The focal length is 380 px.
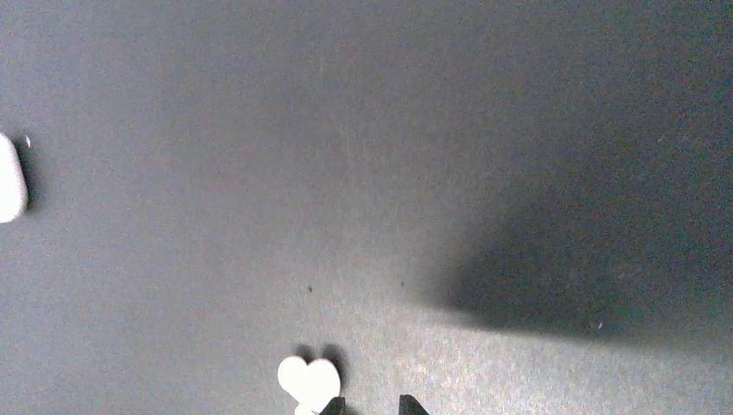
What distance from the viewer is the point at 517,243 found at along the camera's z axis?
12.2cm

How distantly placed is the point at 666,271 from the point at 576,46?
0.069 m

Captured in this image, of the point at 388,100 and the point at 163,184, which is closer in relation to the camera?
the point at 388,100

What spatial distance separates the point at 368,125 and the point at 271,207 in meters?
0.059

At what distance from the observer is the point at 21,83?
0.271 m

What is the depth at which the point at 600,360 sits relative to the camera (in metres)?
0.113

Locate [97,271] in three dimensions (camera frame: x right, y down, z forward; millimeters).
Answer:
(-173, 41, 242)

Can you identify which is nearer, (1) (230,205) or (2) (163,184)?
(1) (230,205)

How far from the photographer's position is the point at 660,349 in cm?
10.5

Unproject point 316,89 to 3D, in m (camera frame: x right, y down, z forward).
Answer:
(-0.019, -0.049, 0.154)

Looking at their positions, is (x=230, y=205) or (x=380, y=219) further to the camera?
(x=230, y=205)

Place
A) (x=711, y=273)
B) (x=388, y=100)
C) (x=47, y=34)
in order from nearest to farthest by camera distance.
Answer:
(x=711, y=273) < (x=388, y=100) < (x=47, y=34)

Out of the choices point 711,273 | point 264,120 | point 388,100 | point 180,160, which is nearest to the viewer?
point 711,273

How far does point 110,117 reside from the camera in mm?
224

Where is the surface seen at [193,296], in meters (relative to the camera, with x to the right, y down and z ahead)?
(-0.090, 0.047, 0.199)

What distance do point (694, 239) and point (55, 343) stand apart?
0.374 meters

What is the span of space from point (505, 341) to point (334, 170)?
89 millimetres

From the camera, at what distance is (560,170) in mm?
114

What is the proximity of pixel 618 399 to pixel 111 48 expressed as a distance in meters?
0.293

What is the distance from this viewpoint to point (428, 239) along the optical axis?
0.445 feet

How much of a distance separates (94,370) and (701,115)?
34.0 centimetres

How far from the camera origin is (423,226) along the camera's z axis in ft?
0.447

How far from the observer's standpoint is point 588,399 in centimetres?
11.5
